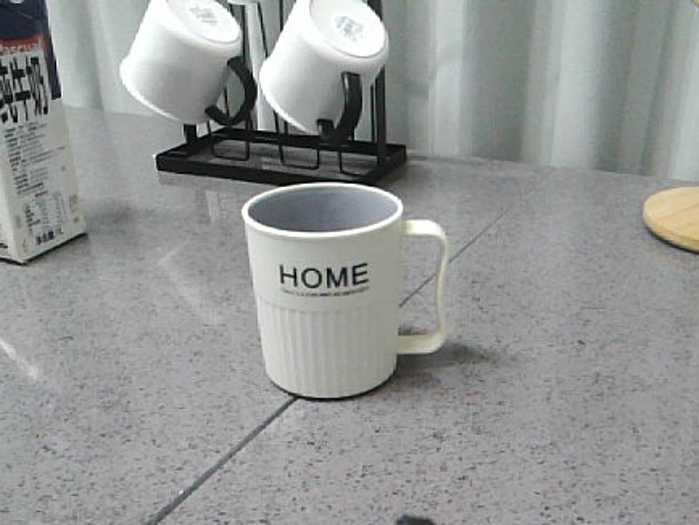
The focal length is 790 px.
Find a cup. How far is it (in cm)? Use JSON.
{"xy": [324, 240], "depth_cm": 37.5}
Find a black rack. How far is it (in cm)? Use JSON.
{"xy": [281, 157], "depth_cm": 81.1}
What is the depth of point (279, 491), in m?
0.362
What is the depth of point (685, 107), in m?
0.728
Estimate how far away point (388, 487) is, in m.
0.364
